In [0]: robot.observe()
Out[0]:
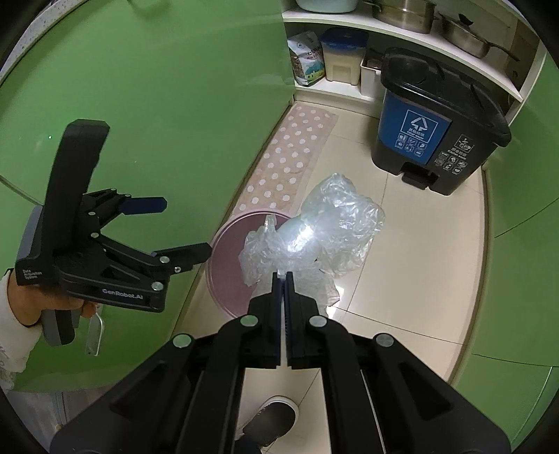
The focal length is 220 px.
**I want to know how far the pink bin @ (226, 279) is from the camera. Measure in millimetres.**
approx. 423mm

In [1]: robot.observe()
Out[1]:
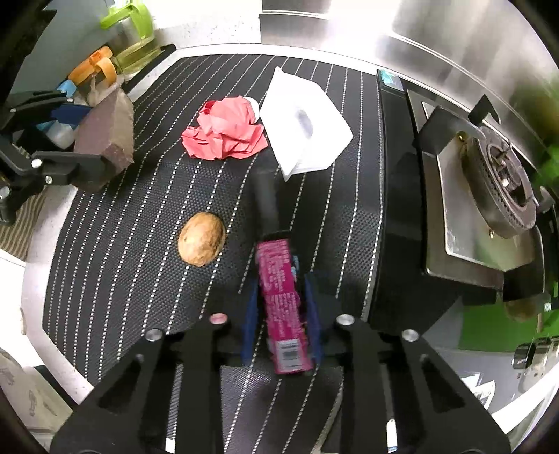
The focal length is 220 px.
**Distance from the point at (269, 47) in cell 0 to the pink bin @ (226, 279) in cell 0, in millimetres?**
approx. 690mm

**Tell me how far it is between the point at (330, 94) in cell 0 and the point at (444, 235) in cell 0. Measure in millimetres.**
approx. 724mm

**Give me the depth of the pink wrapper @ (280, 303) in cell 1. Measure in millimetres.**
approx. 105mm

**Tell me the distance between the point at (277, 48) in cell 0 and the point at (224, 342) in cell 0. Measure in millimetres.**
approx. 820mm

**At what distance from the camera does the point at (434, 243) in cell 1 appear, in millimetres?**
approx. 129mm

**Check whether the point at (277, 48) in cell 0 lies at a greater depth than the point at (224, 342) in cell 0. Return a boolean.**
true

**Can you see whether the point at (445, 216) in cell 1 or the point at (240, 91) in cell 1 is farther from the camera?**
the point at (240, 91) in cell 1

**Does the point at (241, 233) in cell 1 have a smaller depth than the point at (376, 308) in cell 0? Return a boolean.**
true

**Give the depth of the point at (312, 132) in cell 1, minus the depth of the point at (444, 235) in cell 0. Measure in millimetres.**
-463mm

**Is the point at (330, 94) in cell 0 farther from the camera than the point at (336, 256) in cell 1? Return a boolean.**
true

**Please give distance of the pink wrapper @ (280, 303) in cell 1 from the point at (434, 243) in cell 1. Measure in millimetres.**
approx. 120mm

